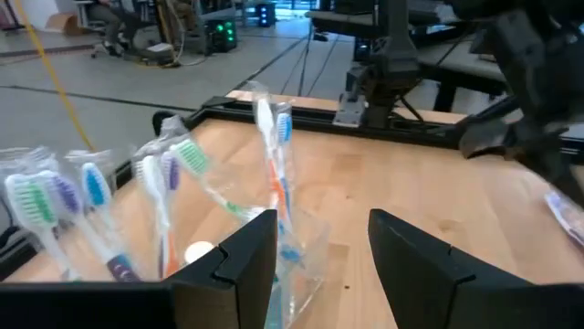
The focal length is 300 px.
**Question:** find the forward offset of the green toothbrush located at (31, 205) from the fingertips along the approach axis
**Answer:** 3.5 cm

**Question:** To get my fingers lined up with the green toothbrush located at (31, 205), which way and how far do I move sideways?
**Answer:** 14.3 cm left

